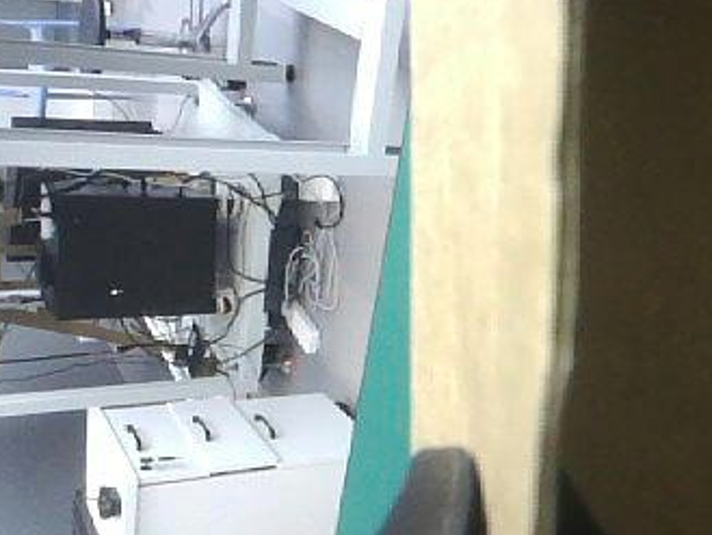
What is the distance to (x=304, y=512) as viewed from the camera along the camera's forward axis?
8.923 ft

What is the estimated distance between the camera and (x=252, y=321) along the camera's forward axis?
3129 mm

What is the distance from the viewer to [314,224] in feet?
9.816

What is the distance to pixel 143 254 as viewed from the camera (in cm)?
295.9

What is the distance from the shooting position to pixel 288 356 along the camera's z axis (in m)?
3.185
